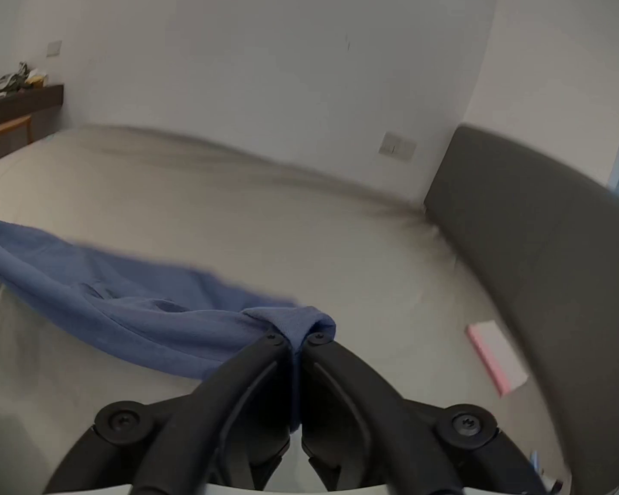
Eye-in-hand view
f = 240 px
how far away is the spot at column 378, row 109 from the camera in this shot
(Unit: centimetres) 97.5 centimetres
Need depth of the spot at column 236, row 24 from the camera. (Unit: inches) 28.4 inches
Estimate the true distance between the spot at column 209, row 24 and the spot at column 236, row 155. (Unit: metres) 0.652 metres
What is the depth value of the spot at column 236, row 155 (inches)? 39.8 inches
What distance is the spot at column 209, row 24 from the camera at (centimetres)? 70.7 centimetres
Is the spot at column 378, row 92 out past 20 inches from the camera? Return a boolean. true
